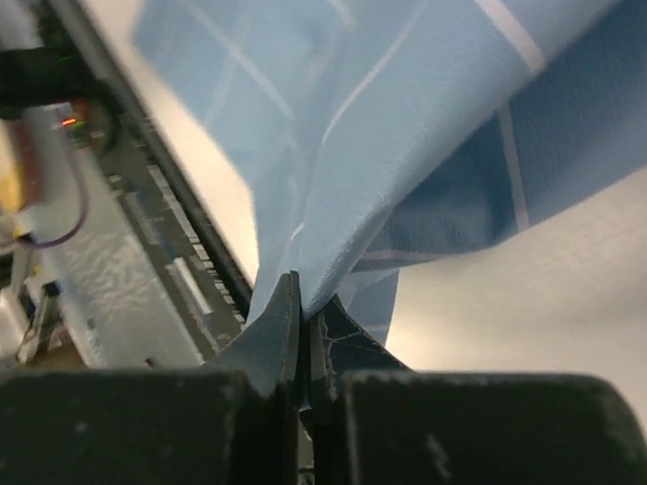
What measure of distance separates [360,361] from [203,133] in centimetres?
36.9

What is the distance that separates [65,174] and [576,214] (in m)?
0.66

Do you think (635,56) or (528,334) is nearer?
(635,56)

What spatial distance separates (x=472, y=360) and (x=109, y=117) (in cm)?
44.0

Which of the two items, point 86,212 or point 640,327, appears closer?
point 640,327

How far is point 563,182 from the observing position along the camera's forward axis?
220mm

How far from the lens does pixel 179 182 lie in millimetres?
471

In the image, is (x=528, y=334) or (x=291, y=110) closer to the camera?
(x=528, y=334)

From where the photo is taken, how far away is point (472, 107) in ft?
0.52

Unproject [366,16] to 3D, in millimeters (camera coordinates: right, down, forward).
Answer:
(25, -131, 268)

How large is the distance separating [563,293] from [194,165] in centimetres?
32.6

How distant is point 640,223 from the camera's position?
0.689ft

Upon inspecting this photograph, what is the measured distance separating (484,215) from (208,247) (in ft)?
0.98

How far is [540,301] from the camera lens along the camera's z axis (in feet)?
0.83

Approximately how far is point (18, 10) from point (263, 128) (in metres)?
0.48

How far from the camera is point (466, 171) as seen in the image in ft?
0.80

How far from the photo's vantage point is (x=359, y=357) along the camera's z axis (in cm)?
8.3

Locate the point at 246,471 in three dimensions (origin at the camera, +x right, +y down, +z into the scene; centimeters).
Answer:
(-0.7, 2.0, 4.1)

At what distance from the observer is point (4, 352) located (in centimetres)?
100.7

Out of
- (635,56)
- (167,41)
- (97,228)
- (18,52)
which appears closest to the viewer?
(635,56)

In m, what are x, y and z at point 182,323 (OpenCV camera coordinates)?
(-0.164, 0.095, 0.548)

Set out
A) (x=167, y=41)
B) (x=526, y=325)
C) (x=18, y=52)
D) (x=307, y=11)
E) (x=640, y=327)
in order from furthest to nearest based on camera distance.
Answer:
1. (x=18, y=52)
2. (x=167, y=41)
3. (x=307, y=11)
4. (x=526, y=325)
5. (x=640, y=327)

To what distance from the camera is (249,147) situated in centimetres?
38.3
